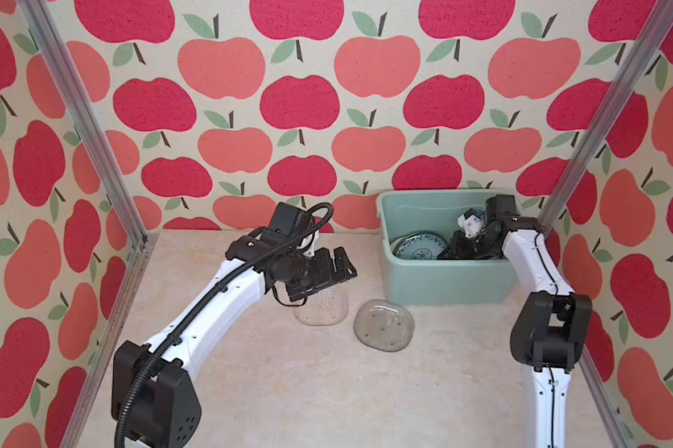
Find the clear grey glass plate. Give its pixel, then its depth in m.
(381, 324), 1.047 m
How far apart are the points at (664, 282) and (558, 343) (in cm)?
33.2
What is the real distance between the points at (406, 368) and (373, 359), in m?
0.078
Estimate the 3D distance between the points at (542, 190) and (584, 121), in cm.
20.6
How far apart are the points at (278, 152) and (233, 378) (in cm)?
57.2
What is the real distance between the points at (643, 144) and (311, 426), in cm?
91.7
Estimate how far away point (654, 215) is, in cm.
83.6
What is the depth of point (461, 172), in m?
1.119
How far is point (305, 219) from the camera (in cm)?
68.4
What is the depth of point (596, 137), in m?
0.987
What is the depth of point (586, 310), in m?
0.650
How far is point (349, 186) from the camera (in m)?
1.145
